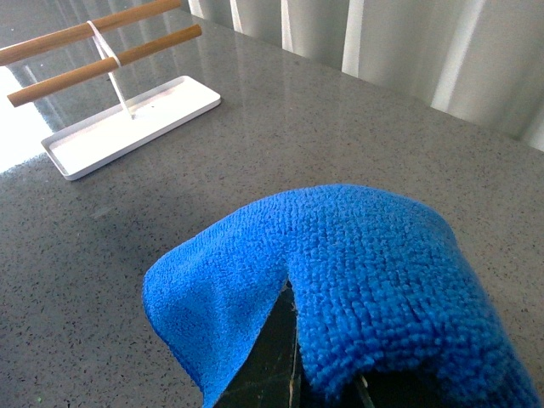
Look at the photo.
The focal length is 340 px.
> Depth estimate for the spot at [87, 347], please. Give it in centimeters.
Roughly 28.5 centimeters.
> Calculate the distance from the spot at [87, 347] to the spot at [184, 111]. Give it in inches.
Roughly 13.8 inches.
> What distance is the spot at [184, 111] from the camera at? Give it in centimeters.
Roughly 51.3 centimeters.
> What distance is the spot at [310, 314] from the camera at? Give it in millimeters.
Roughly 68 millimeters.
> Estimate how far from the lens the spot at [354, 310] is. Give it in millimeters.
Roughly 65 millimeters.
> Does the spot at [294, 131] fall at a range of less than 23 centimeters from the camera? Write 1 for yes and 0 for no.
0
